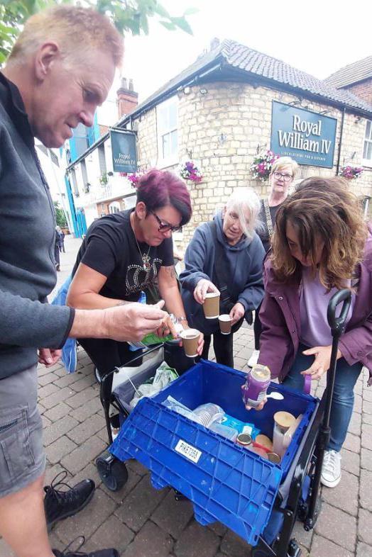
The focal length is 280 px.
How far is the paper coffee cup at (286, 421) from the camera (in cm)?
150.8
